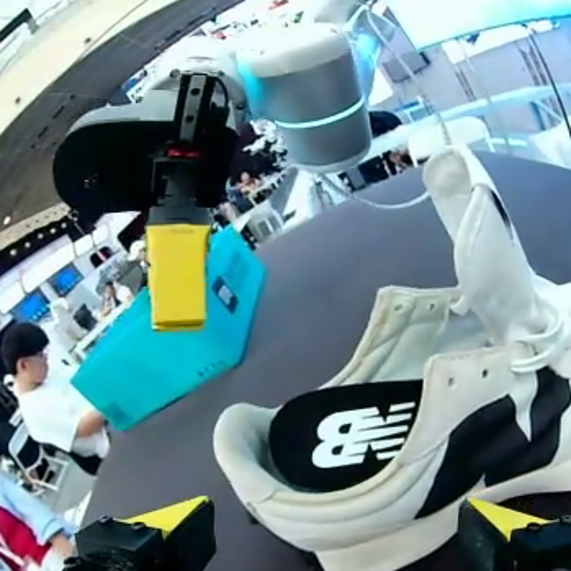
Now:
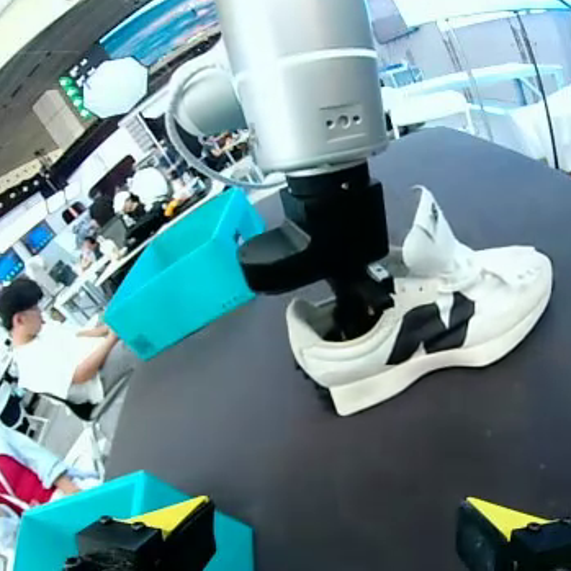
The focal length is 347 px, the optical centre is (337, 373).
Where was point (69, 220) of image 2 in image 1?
[97, 263]
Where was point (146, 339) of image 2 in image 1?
[119, 407]
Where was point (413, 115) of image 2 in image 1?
[433, 147]
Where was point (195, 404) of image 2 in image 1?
[158, 503]
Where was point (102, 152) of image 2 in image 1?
hidden
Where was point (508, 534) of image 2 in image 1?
on the gripper
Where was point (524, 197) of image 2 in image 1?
out of view
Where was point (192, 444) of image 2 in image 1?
hidden
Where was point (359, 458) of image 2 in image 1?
out of view
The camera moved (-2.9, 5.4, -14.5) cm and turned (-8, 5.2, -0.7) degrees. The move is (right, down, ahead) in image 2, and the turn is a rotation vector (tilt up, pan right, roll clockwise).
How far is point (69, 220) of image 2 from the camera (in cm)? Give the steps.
In image 1: (97, 263)
Lens distortion: too large to triangulate
Depth ≈ 455.2 cm
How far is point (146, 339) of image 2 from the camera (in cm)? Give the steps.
In image 1: (119, 407)
Lens distortion: too large to triangulate
Depth ≈ 62.2 cm
